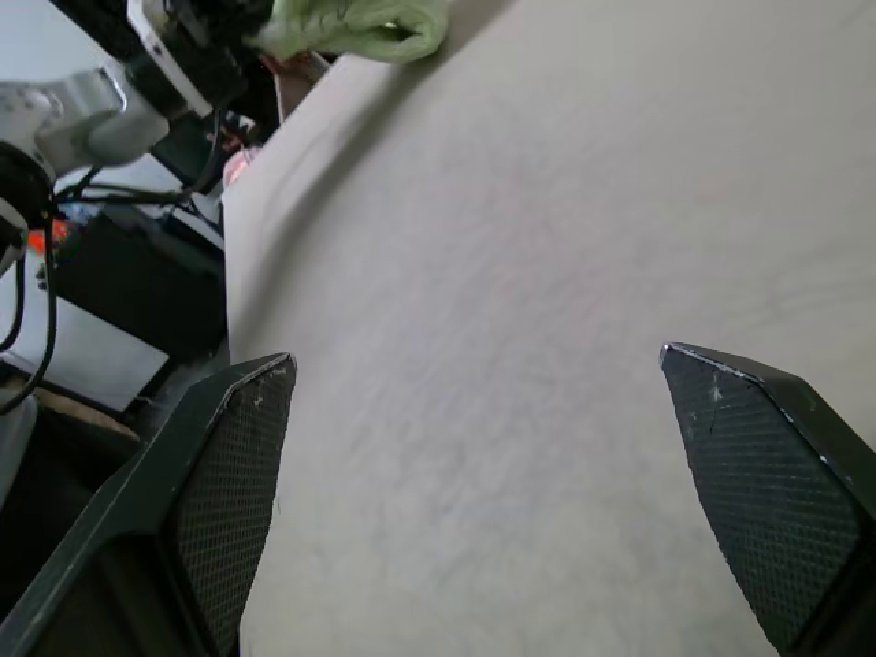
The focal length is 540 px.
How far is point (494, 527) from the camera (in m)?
0.150
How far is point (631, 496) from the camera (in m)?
0.125
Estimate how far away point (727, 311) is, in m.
0.132
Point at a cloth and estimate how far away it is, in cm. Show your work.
Position in the image: (385, 30)
Opposite edges: (260, 31), (446, 31)
Size in the image = 446 - 260 = 186 px
Physical size ≈ 12.6 cm
Distance from the camera = focal length * physical size / size in the image = 540 * 12.6 / 186 = 36.6 cm
